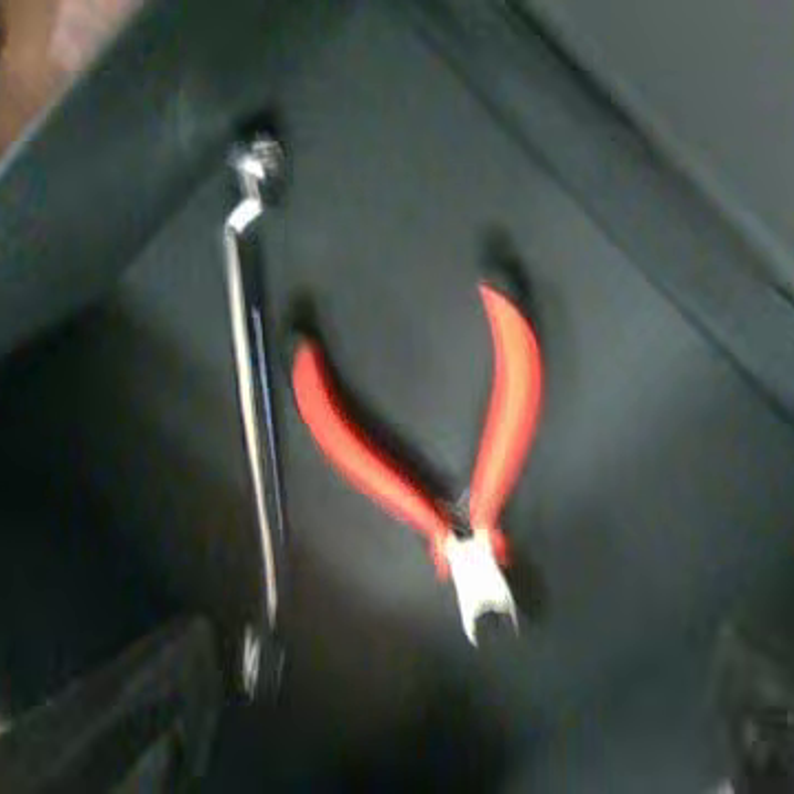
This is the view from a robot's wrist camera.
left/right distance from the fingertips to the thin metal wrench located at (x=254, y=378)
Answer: 0.064 m to the left
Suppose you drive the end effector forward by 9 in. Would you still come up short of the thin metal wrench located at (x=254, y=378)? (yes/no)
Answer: No
